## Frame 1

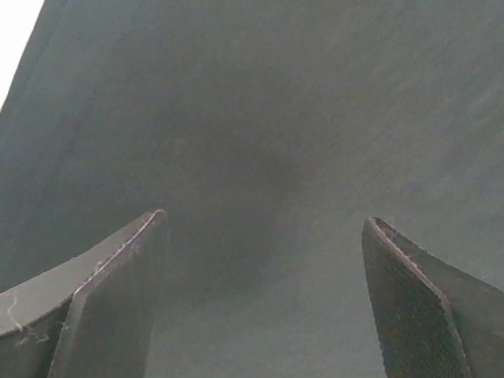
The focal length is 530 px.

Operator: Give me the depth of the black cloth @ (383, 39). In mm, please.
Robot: About 170 millimetres from the camera.
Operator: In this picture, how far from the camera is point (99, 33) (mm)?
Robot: That's 160 millimetres.
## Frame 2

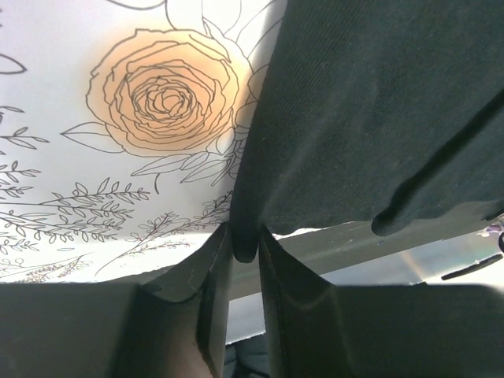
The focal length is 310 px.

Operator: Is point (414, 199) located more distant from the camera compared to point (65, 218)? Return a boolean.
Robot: True
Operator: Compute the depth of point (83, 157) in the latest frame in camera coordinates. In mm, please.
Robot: Point (83, 157) in the latest frame sits about 85 millimetres away.
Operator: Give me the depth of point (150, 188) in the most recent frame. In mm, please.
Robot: Somewhere near 106 millimetres.
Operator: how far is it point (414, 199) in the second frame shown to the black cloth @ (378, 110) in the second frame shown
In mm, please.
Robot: roughly 96 millimetres
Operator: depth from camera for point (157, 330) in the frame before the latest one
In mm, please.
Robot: Approximately 200 millimetres.
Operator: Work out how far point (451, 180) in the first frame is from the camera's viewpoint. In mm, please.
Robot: The camera is 190 millimetres from point (451, 180) in the first frame.
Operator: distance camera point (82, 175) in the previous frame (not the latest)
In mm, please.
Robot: I'd estimate 175 millimetres.
